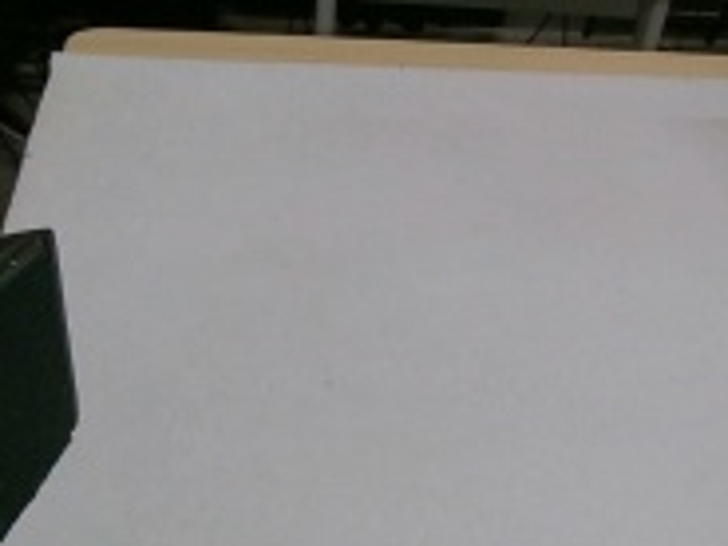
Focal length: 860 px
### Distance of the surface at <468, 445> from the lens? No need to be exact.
Maybe 11 in.

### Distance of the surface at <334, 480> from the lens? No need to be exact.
Maybe 10 in.

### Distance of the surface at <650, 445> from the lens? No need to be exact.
Maybe 11 in.

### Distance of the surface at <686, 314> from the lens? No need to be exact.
Maybe 14 in.

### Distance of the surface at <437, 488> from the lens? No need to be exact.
Maybe 10 in.

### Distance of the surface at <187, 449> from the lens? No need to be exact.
Maybe 11 in.

